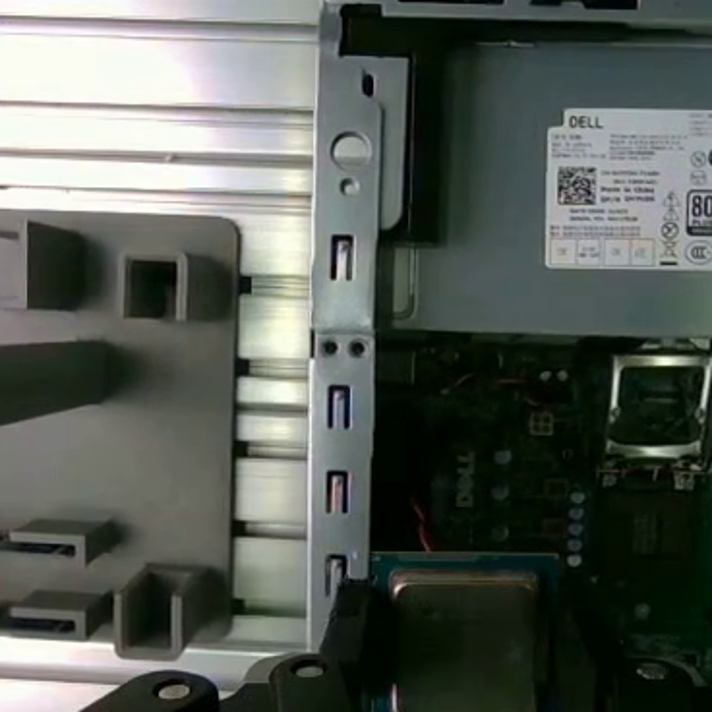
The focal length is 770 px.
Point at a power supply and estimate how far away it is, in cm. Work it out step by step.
Pixel: (649, 186)
Endpoints: (641, 334), (648, 38)
Size in the image = sqrt((648 - 641)^2 + (334 - 38)^2) = 296 px
Physical size ≈ 7.9 cm
Distance from the camera = focal length * physical size / size in the image = 770 * 7.9 / 296 = 20.6 cm
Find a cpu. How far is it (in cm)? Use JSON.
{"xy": [461, 645], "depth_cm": 15.4}
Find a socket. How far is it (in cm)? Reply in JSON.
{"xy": [666, 407], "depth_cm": 35.0}
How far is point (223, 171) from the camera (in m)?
0.364
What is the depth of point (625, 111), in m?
0.204
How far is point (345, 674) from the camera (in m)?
0.111
